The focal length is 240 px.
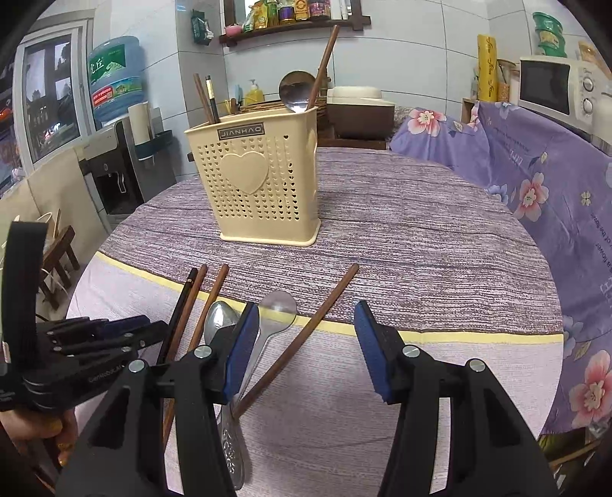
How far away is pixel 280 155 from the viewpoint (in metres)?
0.215

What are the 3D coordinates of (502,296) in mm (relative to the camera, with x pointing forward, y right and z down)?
(181, 207, 53)

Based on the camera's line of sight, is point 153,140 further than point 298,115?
Yes

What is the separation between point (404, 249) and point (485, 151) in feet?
2.531

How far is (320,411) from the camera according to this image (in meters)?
0.135

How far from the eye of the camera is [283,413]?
0.135 metres

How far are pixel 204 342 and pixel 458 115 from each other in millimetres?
1407

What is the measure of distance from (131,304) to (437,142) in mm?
864

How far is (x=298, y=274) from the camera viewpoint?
24.8 cm

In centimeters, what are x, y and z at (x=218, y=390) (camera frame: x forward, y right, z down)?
(5.5, -2.5, 4.2)

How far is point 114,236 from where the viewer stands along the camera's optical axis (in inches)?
14.03

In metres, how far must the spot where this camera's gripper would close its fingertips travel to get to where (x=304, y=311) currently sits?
0.083

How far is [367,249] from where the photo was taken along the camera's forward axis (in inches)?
10.62

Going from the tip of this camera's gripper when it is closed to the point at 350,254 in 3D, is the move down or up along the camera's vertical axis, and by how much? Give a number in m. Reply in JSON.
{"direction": "up", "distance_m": 0.028}

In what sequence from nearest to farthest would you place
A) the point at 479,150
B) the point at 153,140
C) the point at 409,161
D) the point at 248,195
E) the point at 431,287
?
the point at 431,287
the point at 248,195
the point at 409,161
the point at 479,150
the point at 153,140

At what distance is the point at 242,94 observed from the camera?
3.493ft

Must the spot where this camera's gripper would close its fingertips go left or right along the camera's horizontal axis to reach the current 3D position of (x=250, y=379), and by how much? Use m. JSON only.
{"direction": "left", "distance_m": 0.045}

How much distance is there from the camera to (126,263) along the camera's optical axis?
0.286 metres

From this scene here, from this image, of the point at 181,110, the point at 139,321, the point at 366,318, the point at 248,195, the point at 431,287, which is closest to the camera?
the point at 366,318

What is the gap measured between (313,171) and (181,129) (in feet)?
3.075

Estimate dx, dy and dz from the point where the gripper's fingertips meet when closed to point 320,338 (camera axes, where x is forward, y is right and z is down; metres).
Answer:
(0.056, 0.010, 0.040)

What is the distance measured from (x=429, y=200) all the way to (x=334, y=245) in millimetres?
204

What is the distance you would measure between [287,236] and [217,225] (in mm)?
129

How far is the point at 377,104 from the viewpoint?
61.8cm

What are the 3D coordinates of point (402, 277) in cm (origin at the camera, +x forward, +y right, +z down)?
(22.9, 9.9, 3.2)

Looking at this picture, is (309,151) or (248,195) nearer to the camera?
(309,151)

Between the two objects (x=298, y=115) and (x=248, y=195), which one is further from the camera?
(x=248, y=195)
